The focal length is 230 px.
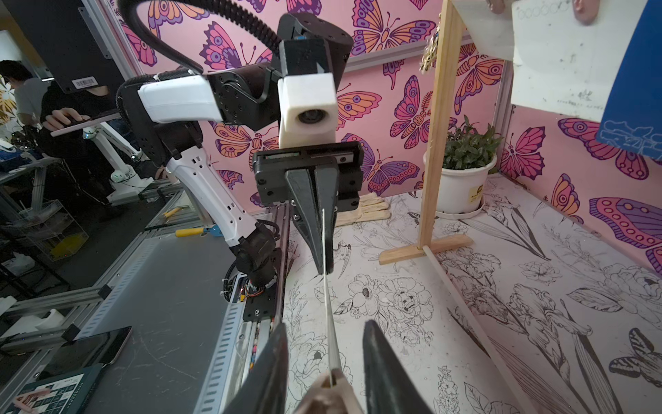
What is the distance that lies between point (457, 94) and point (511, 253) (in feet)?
1.479

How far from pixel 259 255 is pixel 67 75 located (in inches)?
28.08

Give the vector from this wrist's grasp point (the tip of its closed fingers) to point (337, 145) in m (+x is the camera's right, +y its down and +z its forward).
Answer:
(0.010, -0.099, 0.118)

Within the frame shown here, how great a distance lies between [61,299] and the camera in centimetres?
63.8

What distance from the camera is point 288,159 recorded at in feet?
0.671

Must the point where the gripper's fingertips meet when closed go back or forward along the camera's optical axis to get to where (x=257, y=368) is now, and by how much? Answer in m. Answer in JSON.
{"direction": "back", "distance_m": 0.025}

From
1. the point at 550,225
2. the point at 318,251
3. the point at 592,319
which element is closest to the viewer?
the point at 318,251

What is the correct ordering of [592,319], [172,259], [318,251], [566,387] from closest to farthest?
[318,251]
[566,387]
[592,319]
[172,259]

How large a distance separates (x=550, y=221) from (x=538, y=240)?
0.081 m

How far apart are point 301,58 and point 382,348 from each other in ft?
0.481

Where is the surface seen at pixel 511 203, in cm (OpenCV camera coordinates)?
(51.8, 0.0, 64.4)

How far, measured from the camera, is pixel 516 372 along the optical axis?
1.160 feet

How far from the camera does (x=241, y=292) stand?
1.862 ft

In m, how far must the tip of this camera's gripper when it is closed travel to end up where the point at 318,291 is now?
0.461

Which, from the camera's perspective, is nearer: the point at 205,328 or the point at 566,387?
the point at 566,387

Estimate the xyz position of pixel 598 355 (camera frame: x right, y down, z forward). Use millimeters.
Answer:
(412, 214, 350)

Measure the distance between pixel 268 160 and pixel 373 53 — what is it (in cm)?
56.7

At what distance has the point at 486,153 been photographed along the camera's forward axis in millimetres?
546

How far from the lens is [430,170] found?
433mm

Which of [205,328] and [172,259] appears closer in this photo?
[205,328]

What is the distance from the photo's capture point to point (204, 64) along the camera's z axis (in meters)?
0.622

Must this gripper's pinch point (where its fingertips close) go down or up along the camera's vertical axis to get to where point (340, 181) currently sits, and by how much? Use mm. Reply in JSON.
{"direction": "up", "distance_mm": 69}

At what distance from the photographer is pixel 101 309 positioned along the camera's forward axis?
2.002ft

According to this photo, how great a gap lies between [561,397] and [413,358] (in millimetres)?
193

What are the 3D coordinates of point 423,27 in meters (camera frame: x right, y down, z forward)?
(0.261, -0.433, 0.615)

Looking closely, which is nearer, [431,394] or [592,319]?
[431,394]

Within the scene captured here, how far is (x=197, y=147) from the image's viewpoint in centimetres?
44.1
